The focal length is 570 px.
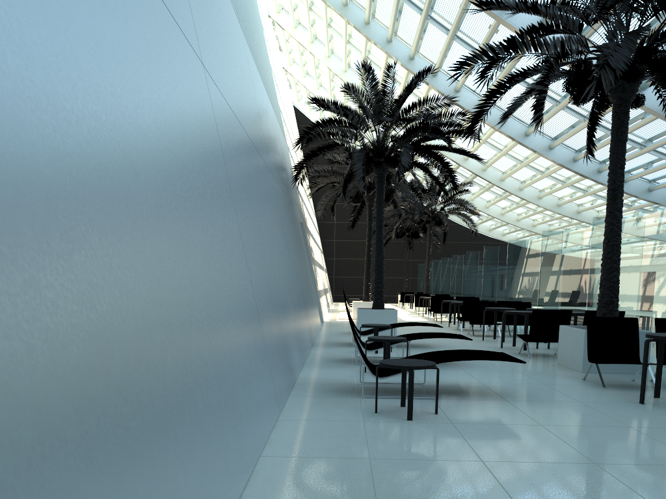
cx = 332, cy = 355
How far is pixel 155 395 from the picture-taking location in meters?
2.31

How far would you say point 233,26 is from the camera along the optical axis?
27.9 ft

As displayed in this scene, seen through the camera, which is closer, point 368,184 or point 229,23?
point 229,23

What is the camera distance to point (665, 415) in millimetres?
5744

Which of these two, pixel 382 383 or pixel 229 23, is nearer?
pixel 382 383

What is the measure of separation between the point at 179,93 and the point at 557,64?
243 inches

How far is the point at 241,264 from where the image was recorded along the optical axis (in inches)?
197

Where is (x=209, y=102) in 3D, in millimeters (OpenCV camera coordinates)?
(-1099, -2248, 5056)

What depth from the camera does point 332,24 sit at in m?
22.7

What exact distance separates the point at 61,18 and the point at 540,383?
22.4ft

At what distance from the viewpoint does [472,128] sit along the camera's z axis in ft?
31.5

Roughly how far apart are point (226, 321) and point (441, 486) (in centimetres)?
182

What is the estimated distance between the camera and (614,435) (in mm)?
4920

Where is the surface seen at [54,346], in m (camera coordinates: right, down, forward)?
(-0.79, -0.02, 1.61)

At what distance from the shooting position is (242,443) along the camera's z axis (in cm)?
369

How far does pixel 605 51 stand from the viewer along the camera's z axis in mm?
6946

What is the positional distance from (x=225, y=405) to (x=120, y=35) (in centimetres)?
203

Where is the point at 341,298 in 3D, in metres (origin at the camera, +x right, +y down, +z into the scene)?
(0.56, -3.90, 39.24)

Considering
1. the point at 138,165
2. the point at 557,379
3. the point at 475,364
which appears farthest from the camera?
the point at 475,364

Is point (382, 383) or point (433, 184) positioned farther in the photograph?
point (433, 184)

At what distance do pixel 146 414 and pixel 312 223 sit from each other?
87.1 feet

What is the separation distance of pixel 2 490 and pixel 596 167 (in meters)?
22.2

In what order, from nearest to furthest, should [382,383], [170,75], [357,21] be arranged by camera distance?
[170,75], [382,383], [357,21]
